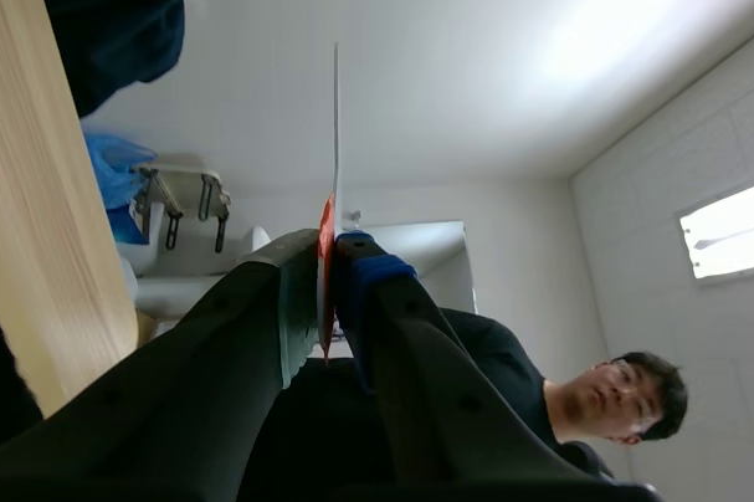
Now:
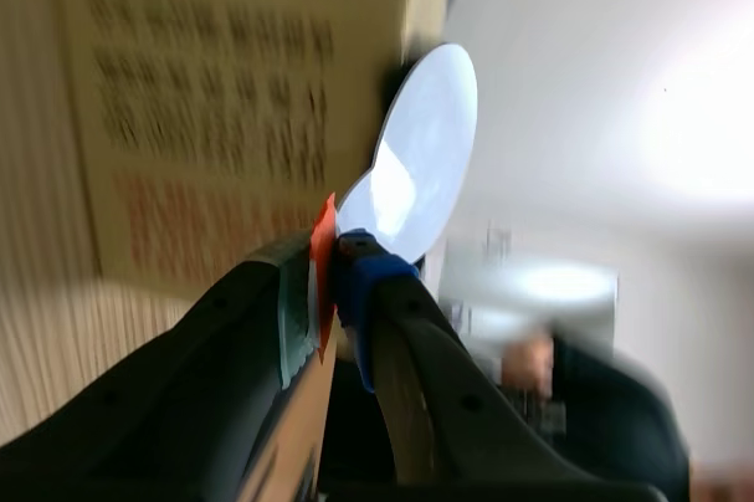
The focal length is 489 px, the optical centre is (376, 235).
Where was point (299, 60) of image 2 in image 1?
out of view
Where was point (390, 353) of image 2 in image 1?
on the gripper
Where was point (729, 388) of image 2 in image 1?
[564, 281]
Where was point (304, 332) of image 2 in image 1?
on the gripper
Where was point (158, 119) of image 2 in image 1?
out of view
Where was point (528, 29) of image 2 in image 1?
[295, 15]
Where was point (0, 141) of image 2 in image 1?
out of view
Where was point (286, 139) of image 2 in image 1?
out of view
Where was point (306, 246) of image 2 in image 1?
on the gripper
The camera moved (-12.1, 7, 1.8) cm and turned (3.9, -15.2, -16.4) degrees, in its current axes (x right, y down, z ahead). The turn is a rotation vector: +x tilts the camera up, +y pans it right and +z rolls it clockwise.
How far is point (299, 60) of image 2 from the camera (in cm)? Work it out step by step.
Match in image 1: out of view, so can't triangulate
Depth: about 13.1 cm
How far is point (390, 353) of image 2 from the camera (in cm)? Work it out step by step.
Match in image 1: it moves with the camera, so can't triangulate
Depth: about 8.7 cm
